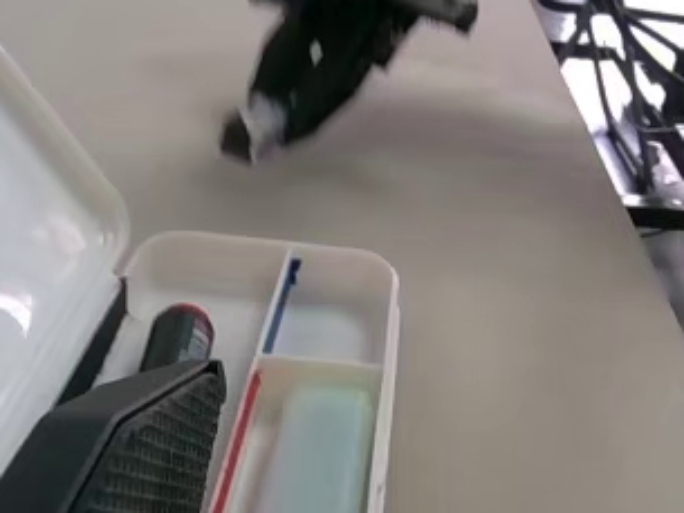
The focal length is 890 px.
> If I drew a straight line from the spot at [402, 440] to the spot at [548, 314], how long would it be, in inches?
3.2 in
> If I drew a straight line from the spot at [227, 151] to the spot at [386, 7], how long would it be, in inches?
3.4 in
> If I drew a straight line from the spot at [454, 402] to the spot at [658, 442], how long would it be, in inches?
2.4 in
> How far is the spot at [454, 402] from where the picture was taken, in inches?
10.1 in
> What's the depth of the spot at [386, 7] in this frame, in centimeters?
36.7 cm
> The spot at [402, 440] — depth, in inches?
9.7 in
